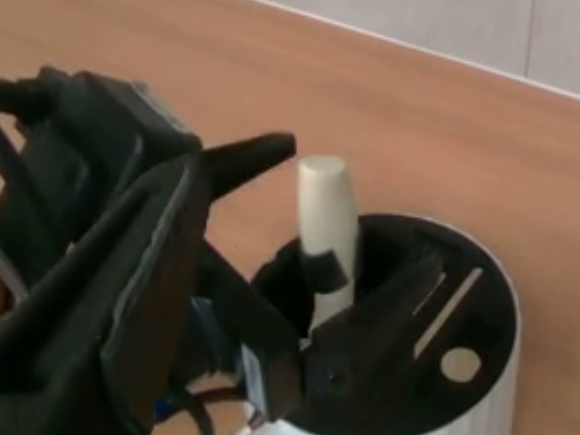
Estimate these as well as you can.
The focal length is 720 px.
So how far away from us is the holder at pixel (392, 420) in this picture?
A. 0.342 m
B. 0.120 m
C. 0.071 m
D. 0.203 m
A
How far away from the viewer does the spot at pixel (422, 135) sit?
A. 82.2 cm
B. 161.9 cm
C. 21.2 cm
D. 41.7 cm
A
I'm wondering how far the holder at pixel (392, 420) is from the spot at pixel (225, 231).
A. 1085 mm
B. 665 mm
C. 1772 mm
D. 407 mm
D
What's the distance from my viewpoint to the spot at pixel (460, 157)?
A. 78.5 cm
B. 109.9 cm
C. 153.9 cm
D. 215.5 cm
A
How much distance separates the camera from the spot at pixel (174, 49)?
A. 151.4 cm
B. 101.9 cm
B
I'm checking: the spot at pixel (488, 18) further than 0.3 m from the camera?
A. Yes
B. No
A
